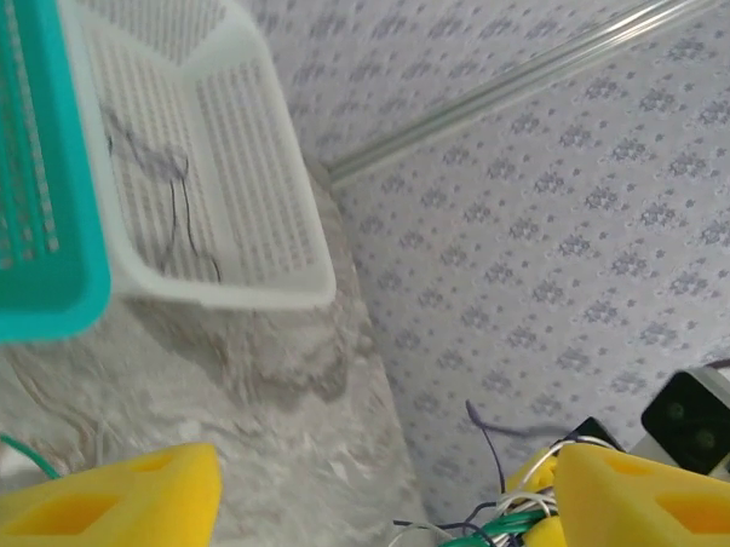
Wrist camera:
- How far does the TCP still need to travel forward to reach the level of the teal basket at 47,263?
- 14.7 cm
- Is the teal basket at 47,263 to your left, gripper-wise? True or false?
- true
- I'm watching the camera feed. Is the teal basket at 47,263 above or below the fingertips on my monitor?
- above
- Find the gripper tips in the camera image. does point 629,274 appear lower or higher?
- higher
